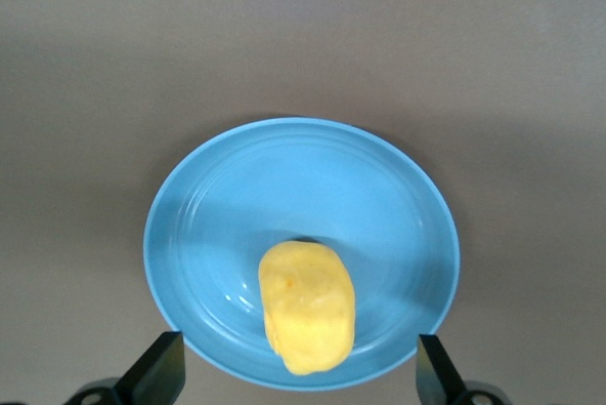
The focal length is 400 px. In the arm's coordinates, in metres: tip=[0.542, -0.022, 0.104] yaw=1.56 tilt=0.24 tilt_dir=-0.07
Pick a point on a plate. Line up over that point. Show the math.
Plate: at (389, 198)
Spot straight below the gripper: (313, 240)
Error right in the picture ≈ 0.047 m
Error up in the picture ≈ 0.027 m
Picture right, in the arm's axes = (cos(yaw), sin(yaw)) = (cos(1.56), sin(1.56)) = (0.011, 1.000)
Picture up, in the arm's axes = (-sin(yaw), cos(yaw)) = (-1.000, 0.011)
Move = error right × picture right + error up × picture up = 0.047 × (0.011, 1.000) + 0.027 × (-1.000, 0.011) = (-0.026, 0.047) m
Goal = tip + move = (0.542, -0.022) + (-0.026, 0.047) = (0.516, 0.025) m
Distance to move = √((-0.026)² + 0.047²) = 0.054 m
Lined up before the move (within 0.02 m)? 0.054 ≥ 0.02, so no
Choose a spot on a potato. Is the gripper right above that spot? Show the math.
Potato: at (308, 304)
Spot straight below the gripper: (313, 240)
Error right in the picture ≈ -0.003 m
Error up in the picture ≈ -0.027 m
Picture right, in the arm's axes = (cos(yaw), sin(yaw)) = (cos(1.56), sin(1.56)) = (0.011, 1.000)
Picture up, in the arm's axes = (-sin(yaw), cos(yaw)) = (-1.000, 0.011)
Move = error right × picture right + error up × picture up = -0.003 × (0.011, 1.000) + (-0.027) × (-1.000, 0.011) = (0.027, -0.003) m
Goal = tip + move = (0.542, -0.022) + (0.027, -0.003) = (0.569, -0.025) m
Distance to move = √(0.027² + (-0.003)²) = 0.027 m
Lined up (within 0.02 m)? 0.027 ≥ 0.02, so no
